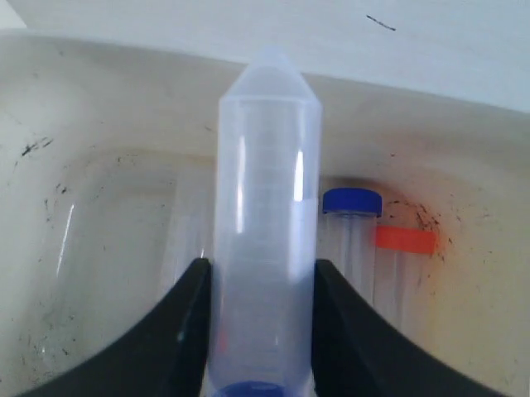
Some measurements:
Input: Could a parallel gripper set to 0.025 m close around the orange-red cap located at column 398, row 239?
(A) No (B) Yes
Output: B
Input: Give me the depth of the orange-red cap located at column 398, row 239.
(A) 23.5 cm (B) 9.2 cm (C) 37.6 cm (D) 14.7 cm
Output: A
